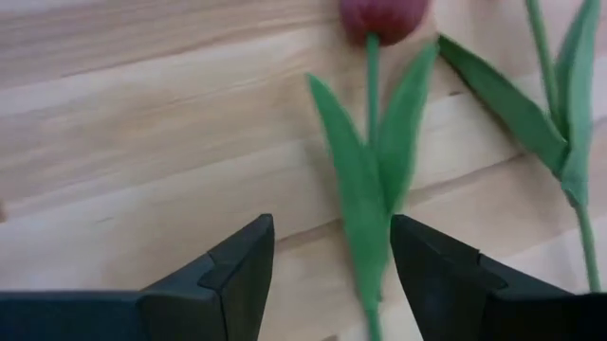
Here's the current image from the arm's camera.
<question>Along the viewing direction, how far away is point (x=194, y=261)?</question>
<answer>The depth is 6.9 cm.</answer>
<question>How far away from the viewer does point (x=314, y=162) sit?</question>
<answer>The depth is 13.1 cm.</answer>
<question>Where along the depth axis is point (x=229, y=286), counting from the camera?</question>
<answer>It's about 6.2 cm away.</answer>
<question>What depth would a depth sensor at the camera report for point (x=567, y=166)?</question>
<answer>Estimated at 14.3 cm.</answer>
<question>depth from camera for point (x=315, y=277)</question>
<answer>Estimated at 13.2 cm.</answer>
<question>camera to point (x=310, y=117) distance pls</question>
<answer>Close to 13.0 cm.</answer>
<question>Are the camera and point (x=383, y=270) separated by more than 9 cm? Write 1 for yes and 0 for no.</question>
<answer>1</answer>
